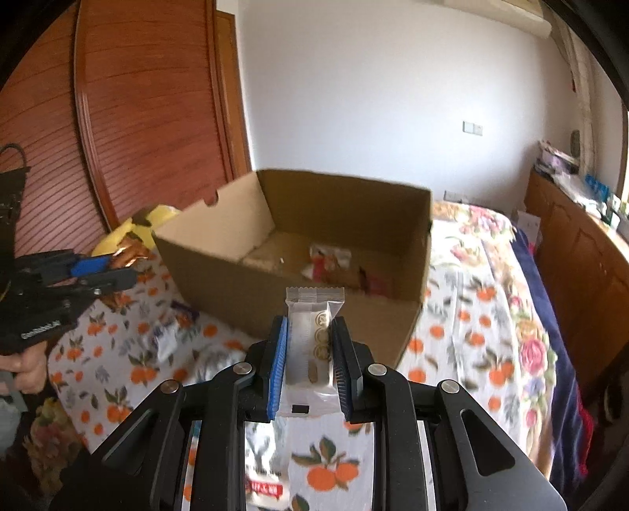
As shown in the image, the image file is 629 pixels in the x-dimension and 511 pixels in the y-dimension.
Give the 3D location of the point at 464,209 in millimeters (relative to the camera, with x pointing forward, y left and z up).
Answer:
(1016, -786, 255)

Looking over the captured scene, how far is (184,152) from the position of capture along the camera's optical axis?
880 mm

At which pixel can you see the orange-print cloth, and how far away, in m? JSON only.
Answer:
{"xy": [451, 334], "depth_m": 0.252}

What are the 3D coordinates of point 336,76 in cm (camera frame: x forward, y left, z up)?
(147.8, -22.0, 142.1)

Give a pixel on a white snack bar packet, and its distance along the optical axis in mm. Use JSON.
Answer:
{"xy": [312, 337], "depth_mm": 111}

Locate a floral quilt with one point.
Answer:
(523,334)

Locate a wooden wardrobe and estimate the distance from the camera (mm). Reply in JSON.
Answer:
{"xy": [137, 117], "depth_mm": 610}

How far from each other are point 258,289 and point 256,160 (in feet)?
7.435

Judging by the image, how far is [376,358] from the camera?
0.627 feet

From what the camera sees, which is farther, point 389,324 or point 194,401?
point 389,324

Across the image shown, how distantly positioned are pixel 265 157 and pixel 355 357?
232.8 centimetres

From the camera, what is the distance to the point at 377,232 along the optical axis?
1.233ft

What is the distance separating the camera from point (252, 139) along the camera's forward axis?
6.772ft

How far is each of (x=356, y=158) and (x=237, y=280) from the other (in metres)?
1.903

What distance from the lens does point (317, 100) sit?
1657mm

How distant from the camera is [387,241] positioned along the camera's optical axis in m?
0.377

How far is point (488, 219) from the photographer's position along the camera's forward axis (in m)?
0.939

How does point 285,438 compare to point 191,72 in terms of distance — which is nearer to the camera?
point 285,438

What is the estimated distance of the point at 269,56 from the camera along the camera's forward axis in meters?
1.508

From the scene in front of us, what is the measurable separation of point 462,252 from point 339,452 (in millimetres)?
882

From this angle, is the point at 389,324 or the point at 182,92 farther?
the point at 182,92
